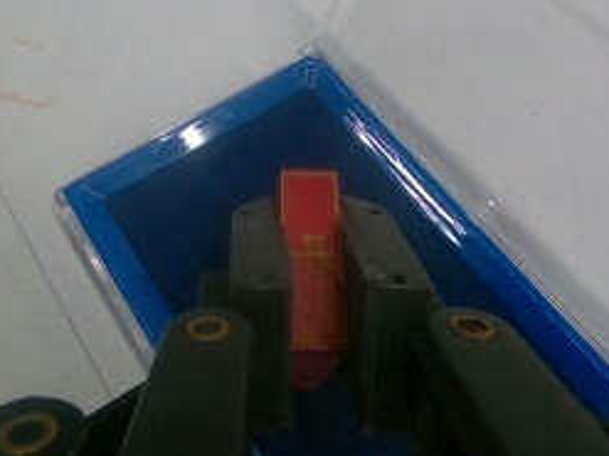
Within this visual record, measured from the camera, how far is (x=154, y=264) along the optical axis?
128 mm

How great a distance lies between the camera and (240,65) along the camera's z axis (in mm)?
175

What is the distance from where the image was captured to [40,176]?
15.3 cm

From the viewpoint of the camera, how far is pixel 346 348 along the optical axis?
84 mm

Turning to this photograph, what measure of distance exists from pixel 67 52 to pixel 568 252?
16.7cm

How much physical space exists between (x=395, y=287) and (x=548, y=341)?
0.071 m

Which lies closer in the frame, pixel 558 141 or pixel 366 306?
pixel 366 306

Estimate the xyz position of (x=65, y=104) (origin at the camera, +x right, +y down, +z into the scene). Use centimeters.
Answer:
(-7.6, -3.9, 16.4)

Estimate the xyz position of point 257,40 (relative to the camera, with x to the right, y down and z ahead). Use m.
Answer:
(-0.016, -0.064, 0.180)

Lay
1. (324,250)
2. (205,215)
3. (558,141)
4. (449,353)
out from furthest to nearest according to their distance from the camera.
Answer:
(558,141)
(205,215)
(324,250)
(449,353)

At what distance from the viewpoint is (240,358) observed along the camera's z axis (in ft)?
0.207

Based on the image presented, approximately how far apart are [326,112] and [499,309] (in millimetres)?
68

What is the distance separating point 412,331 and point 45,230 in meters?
0.114

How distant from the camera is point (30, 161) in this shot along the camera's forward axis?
6.08 inches

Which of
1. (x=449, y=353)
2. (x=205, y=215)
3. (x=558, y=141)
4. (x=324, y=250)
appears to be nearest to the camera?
(x=449, y=353)

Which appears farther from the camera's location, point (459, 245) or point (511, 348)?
point (459, 245)

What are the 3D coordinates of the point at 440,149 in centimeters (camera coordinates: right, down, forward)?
(4.1, -2.4, 16.6)

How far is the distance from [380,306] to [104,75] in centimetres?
13.7

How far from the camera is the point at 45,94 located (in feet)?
0.540

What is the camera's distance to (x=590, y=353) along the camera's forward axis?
0.407ft

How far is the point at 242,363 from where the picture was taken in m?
0.062

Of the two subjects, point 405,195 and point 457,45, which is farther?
point 457,45

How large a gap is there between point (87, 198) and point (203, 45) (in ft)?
0.239
